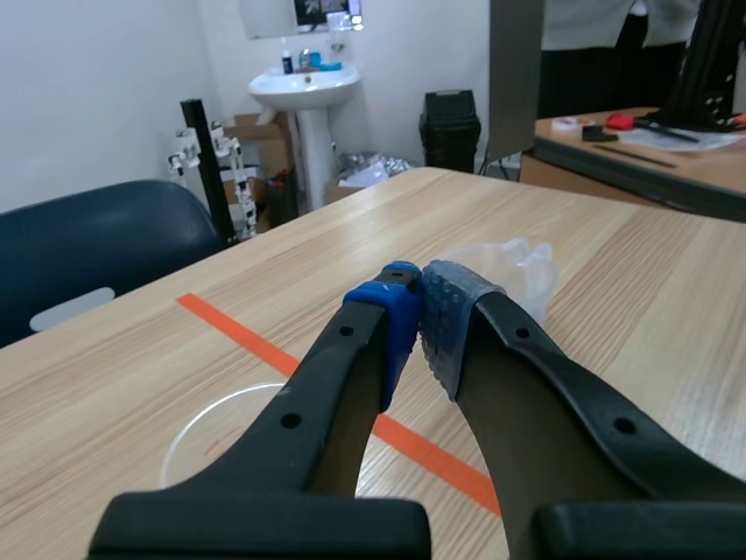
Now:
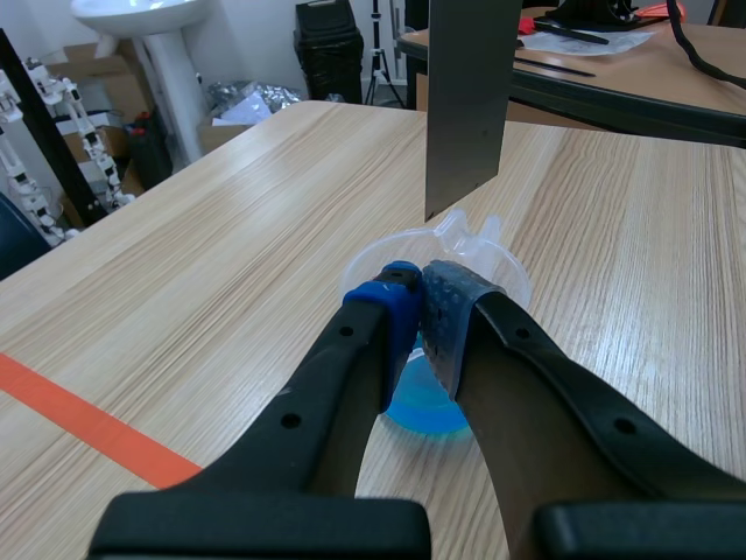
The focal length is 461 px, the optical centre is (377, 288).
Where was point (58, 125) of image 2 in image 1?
[221, 173]
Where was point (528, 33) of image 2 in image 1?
[626, 129]
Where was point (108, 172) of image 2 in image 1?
[249, 214]
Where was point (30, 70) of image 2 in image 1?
[212, 130]
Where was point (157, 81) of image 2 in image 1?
[300, 146]
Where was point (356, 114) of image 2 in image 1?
[463, 180]
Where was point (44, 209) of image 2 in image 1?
hidden
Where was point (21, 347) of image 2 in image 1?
[214, 298]
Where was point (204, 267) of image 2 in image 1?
[336, 268]
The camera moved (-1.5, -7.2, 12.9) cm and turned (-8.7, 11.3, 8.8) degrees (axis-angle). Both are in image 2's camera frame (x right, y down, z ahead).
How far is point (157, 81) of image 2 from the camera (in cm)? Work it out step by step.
Match in image 1: (300, 146)
Lens distortion: small
With the camera's turn undone = (300, 146) rotated by (8.7, -11.3, -8.8) degrees = (164, 76)
Disparity in x = 164 - 157 = 7 px, too small to triangulate
Depth ≈ 219.1 cm
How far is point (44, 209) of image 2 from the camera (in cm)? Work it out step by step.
Match in image 1: hidden, so can't triangulate
Depth ≈ 163.2 cm
